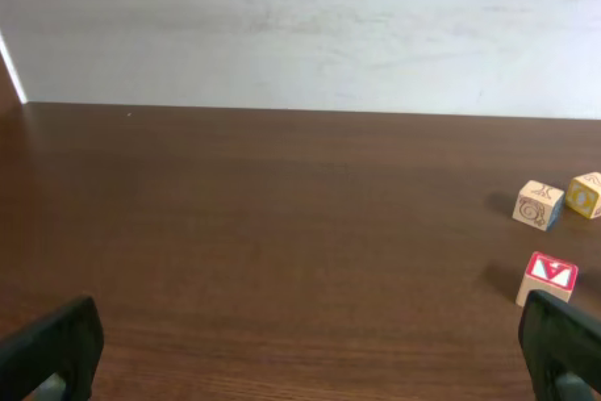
Tell the distance of the fingers tips to the bird block at (551, 274). 26.4 cm
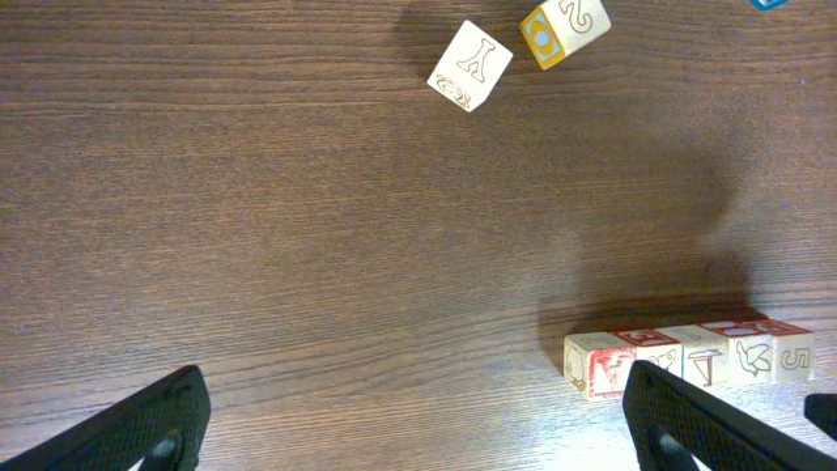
Tell the distance of the fingers tips to the red-lettered wooden cube at (794, 344). 28.5 cm
